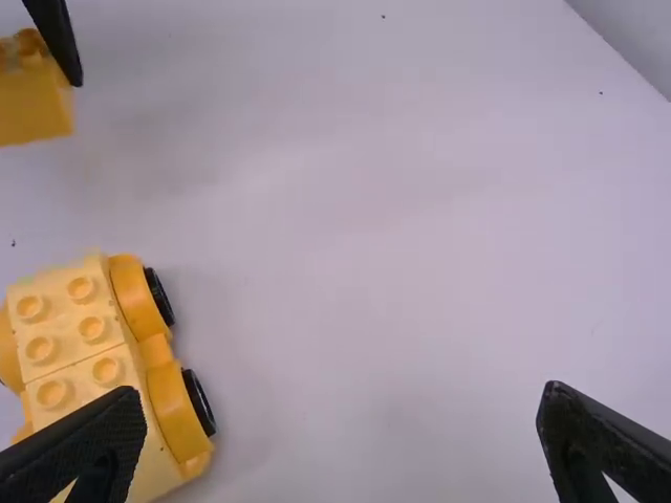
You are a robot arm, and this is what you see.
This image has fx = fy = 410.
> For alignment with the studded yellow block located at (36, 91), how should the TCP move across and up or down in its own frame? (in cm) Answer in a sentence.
Aligning the claw with the studded yellow block located at (36, 91) in gripper coordinates takes 11.9 cm left and 6.1 cm up.
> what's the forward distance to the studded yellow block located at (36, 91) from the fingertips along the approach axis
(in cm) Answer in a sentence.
To be level with the studded yellow block located at (36, 91), the gripper must still advance 10.1 cm.
